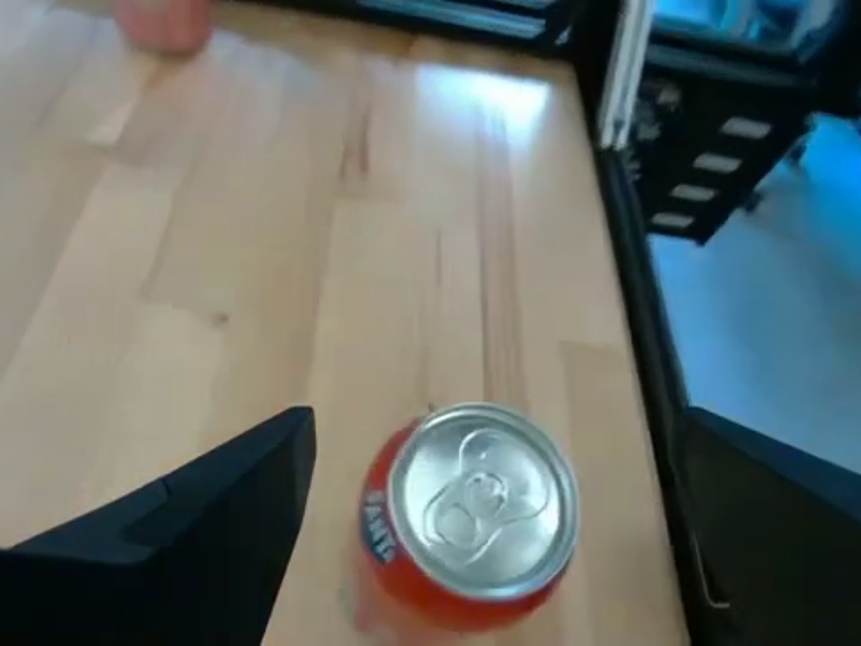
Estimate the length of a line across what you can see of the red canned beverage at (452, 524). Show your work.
Physical span ≈ 6.1 cm
Edge pixels: (357, 524), (578, 524)
Apparent span = 578 − 357 = 221 px
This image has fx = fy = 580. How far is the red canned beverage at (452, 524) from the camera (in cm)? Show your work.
Distance = focal length × physical span / apparent span = 580 × 6.1 / 221 = 16.0 cm
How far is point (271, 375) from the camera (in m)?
0.301
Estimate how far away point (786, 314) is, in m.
1.572
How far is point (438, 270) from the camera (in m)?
0.361
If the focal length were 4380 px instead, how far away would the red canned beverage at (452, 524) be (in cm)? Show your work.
Distance = focal length × physical span / apparent span = 4380 × 6.1 / 221 = 120.9 cm
